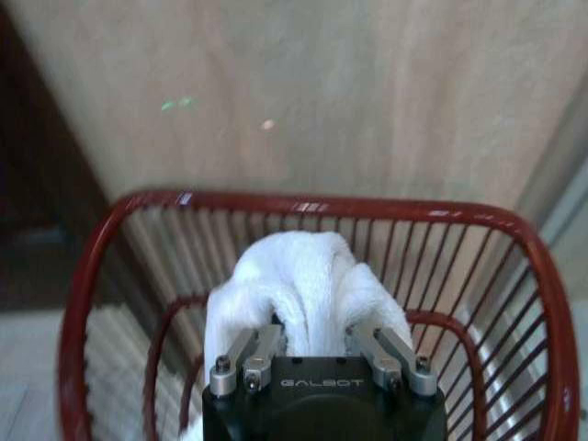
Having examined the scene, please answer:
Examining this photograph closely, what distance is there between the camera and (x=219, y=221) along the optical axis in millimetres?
365

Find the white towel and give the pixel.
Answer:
[307,280]
